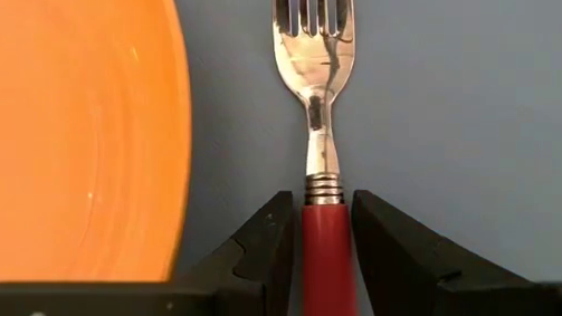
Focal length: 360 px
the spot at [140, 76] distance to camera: 0.113 m
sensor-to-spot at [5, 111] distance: 0.122 m
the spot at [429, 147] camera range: 0.116 m
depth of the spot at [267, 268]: 0.066 m
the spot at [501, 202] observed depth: 0.112 m
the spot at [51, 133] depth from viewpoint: 0.119 m
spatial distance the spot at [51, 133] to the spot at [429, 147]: 0.124 m
